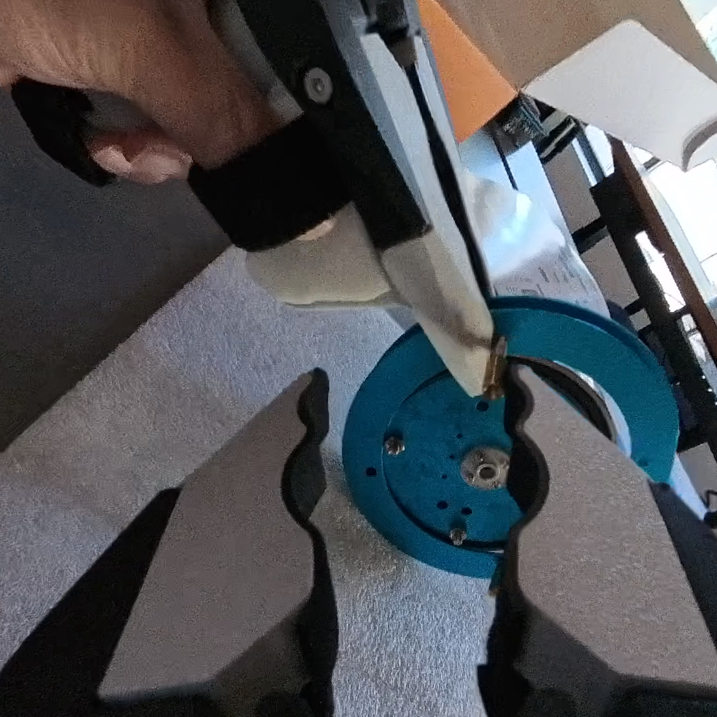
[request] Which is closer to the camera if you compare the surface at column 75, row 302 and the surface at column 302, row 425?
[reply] the surface at column 302, row 425
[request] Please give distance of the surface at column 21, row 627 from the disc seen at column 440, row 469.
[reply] approx. 0.129 m
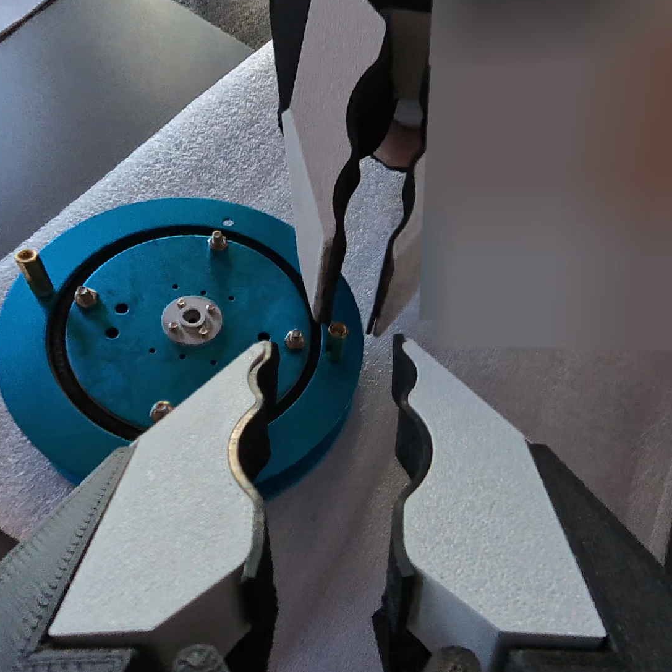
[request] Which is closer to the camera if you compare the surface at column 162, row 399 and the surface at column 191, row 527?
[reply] the surface at column 191, row 527
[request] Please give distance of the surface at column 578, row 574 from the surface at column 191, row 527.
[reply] approx. 0.057 m
